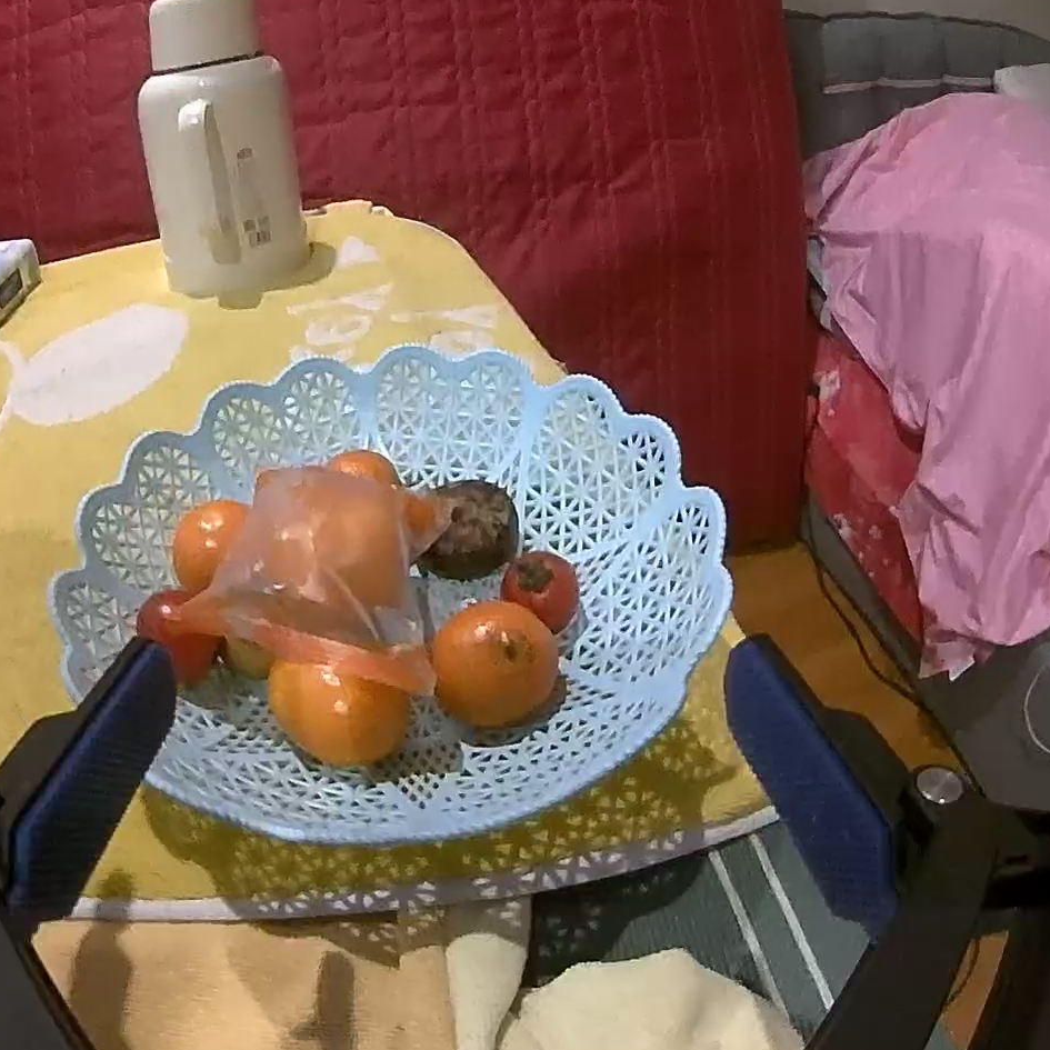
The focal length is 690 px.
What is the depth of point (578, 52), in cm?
92.9
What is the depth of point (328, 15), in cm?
86.9
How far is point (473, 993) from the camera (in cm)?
12.1
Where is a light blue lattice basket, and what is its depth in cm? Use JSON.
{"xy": [590, 473], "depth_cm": 26.4}
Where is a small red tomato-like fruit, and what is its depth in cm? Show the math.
Pixel: (540, 579)
Edges: (511, 564), (576, 607)
Apparent size = √((576 − 511)² + (607 − 564)²) = 78 px
True size ≈ 2.7 cm
Distance from the camera = focal length × true size ÷ apparent size = 690 × 2.7 ÷ 78 = 23.9 cm
